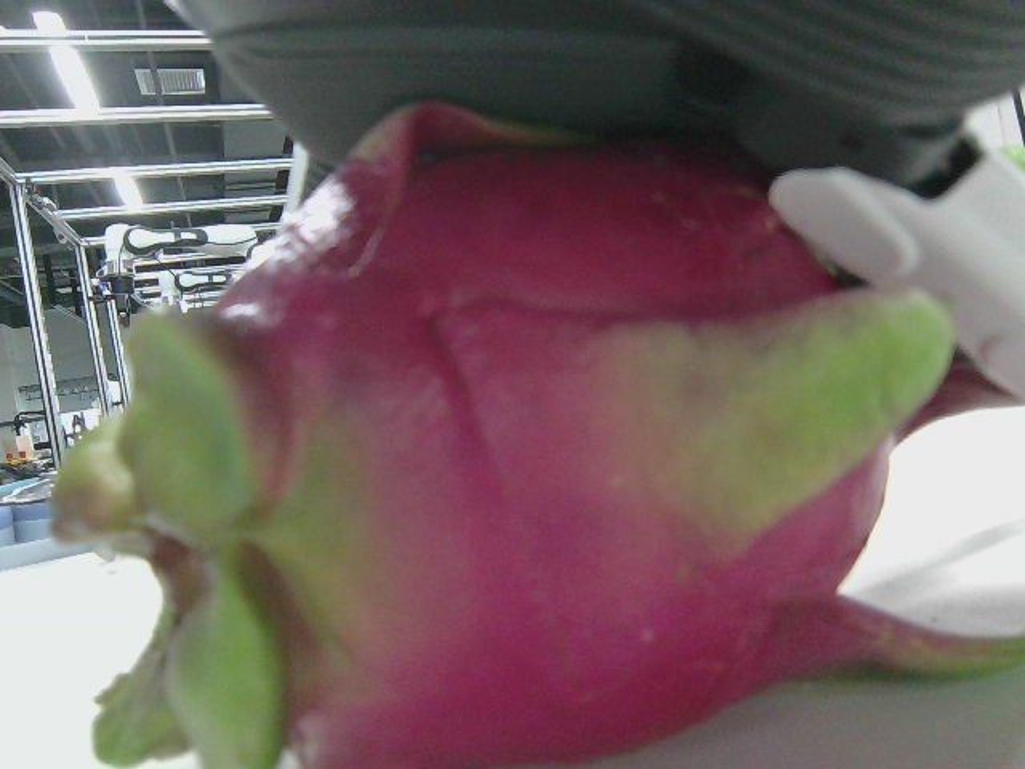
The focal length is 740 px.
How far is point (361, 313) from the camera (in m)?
0.085
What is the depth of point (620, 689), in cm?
8.9
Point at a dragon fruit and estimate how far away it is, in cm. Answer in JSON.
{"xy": [503, 479], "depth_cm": 8.1}
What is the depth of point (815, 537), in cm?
9.4
